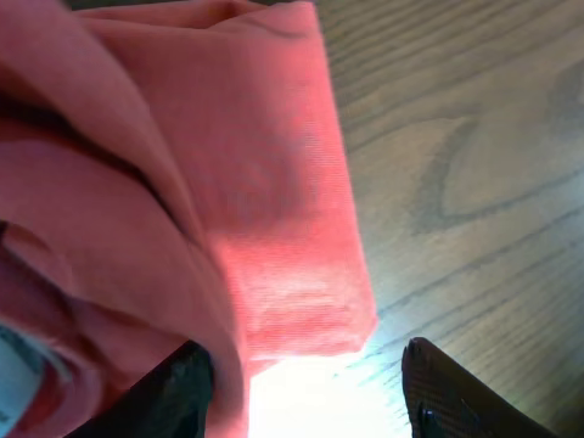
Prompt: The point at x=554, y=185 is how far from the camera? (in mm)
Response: 203 millimeters.

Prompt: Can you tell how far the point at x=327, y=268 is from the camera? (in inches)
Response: 5.8 inches.

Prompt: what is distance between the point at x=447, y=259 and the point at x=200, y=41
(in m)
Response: 0.149 meters.

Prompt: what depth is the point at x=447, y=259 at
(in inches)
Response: 7.7 inches.

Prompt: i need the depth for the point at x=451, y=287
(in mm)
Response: 198 millimeters.

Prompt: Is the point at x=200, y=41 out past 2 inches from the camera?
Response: Yes.

